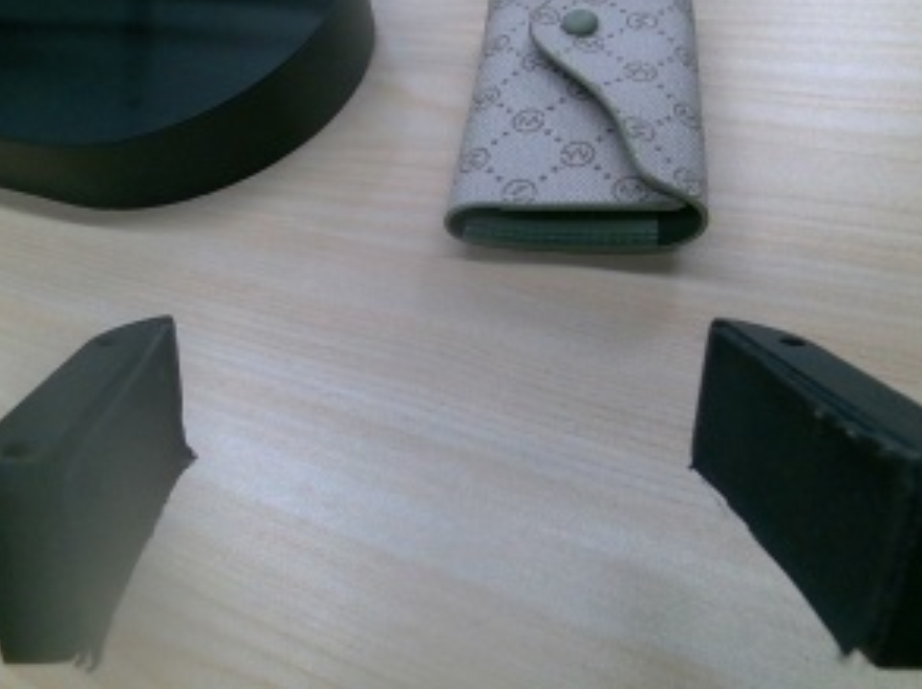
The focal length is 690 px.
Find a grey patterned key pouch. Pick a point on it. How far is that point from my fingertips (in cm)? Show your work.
Where the fingertips would meet: pixel (430, 350), depth: about 11.2 cm
Grey patterned key pouch: pixel (583, 149), depth: about 17.7 cm
Forward = object depth - fingertip depth = 17.7 - 11.2 = 6.5 cm
Right of the fingertips: about 4.5 cm
Down from the fingertips: about -4.8 cm
Distance = sqrt(forward^2 + right^2 + down^2) = sqrt(6.5^2 + 4.5^2 + (-4.8)^2) = 9.2 cm
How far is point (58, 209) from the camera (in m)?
0.24
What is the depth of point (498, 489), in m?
0.15
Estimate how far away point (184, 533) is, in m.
0.16
